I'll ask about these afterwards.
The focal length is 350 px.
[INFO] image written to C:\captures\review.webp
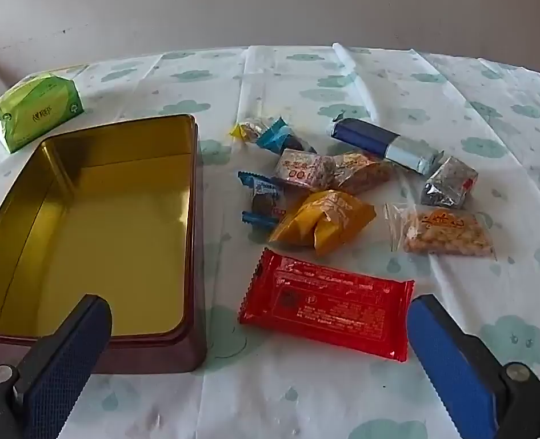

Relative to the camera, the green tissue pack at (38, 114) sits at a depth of 15.7 inches.
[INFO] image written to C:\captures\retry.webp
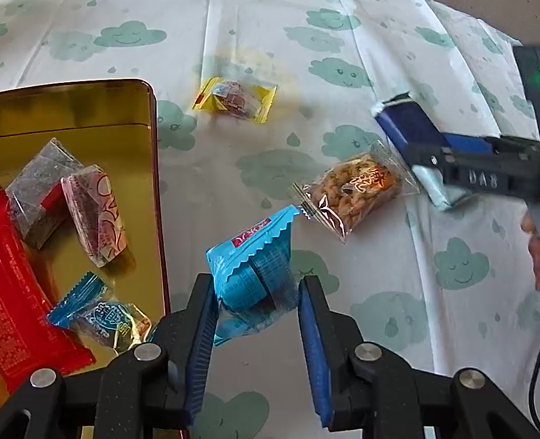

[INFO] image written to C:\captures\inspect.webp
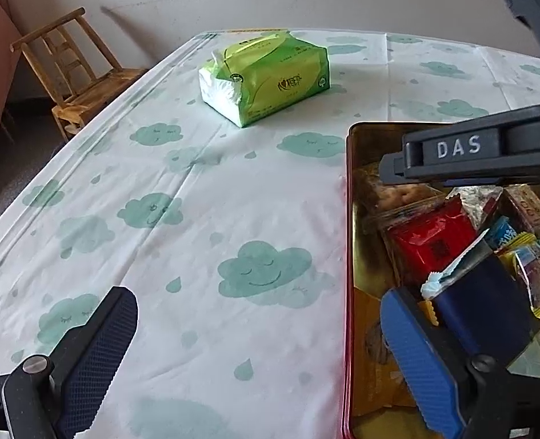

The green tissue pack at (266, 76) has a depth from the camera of 14.0 inches.
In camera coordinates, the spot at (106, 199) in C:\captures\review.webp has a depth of 12.5 inches.
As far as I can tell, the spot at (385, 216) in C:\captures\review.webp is 11.5 inches from the camera.
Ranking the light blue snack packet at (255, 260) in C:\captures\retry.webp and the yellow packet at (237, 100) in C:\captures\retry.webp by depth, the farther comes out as the yellow packet.
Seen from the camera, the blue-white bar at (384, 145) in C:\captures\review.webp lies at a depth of 12.9 inches.
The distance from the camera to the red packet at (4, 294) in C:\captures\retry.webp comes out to 5.9 inches.
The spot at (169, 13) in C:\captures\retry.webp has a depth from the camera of 12.1 inches.
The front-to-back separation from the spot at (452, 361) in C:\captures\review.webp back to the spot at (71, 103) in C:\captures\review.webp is 13.9 inches.
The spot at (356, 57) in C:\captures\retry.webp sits 13.5 inches from the camera.
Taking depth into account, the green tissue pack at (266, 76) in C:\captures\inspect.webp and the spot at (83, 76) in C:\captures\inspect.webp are 55.1 inches apart.
